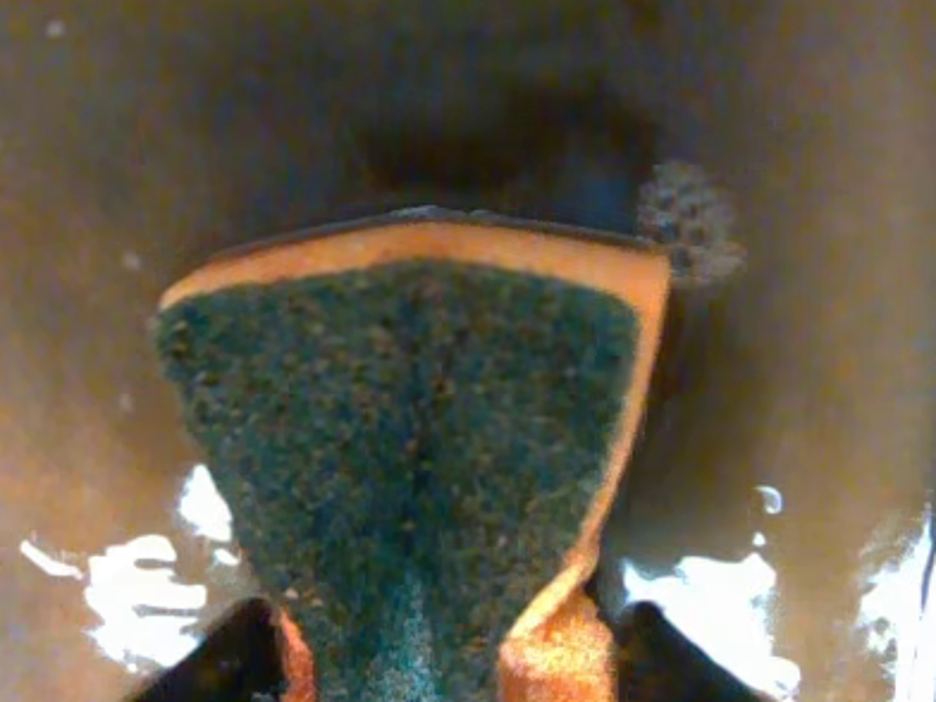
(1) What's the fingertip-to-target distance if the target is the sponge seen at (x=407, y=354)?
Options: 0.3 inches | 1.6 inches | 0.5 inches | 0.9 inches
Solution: 1.6 inches
